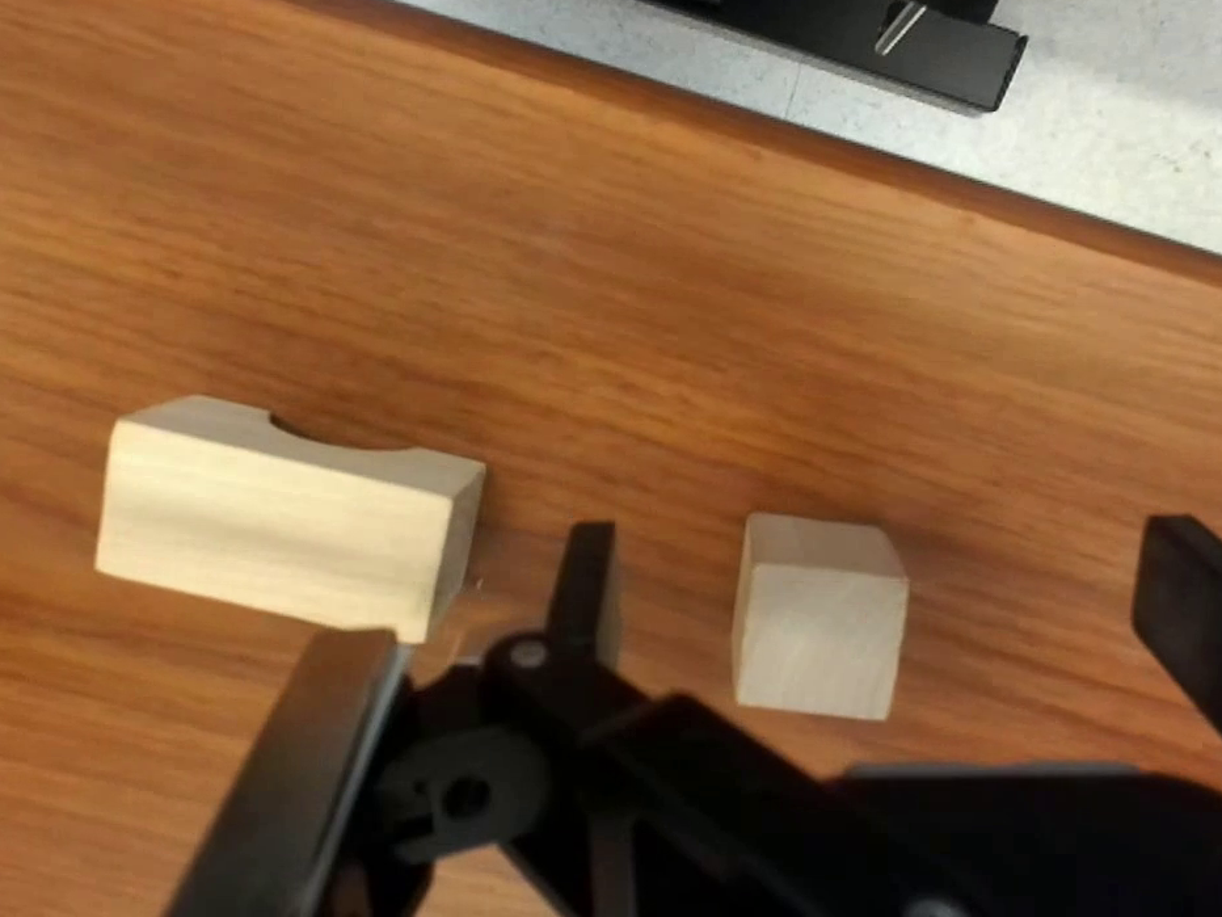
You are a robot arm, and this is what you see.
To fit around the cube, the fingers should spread 0.032 m.
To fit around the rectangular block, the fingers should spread 0.034 m.
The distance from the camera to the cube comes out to 0.181 m.
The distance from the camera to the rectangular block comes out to 0.182 m.
